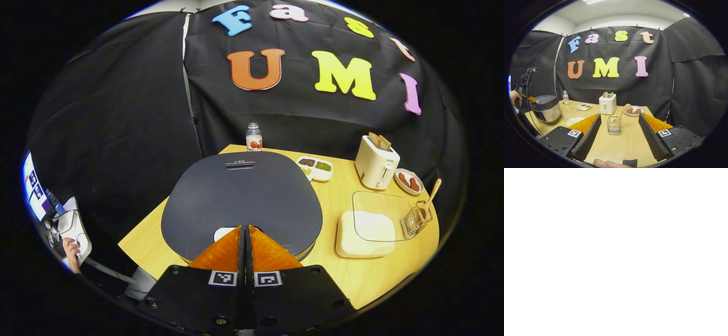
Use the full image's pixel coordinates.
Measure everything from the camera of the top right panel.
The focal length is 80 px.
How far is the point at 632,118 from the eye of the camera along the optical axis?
548mm

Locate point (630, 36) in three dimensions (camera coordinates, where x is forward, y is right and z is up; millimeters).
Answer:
(911, 209, 829)

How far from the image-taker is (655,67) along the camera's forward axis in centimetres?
85.9

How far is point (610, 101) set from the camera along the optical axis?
616 millimetres

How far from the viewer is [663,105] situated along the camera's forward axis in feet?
2.794

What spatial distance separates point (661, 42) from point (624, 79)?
907 millimetres

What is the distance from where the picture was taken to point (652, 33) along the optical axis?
0.845m

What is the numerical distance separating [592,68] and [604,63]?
177 millimetres

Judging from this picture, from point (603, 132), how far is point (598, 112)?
0.302 metres

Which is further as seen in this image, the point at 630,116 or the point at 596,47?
the point at 596,47

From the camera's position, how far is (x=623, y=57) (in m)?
0.944

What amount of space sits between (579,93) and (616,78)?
0.597m

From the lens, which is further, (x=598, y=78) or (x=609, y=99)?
(x=598, y=78)

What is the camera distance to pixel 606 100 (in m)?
0.610

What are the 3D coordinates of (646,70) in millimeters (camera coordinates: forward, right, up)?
(879, 387, 198)

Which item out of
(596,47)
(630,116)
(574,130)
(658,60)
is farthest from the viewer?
(596,47)

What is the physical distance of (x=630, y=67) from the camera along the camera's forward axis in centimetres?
91.6
